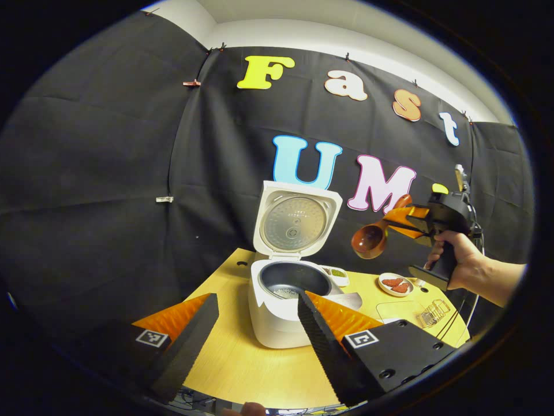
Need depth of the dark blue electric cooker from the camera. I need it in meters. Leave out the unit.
Not in view
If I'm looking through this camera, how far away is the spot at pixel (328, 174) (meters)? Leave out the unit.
0.838
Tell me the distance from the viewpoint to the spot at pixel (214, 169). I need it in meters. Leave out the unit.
0.860
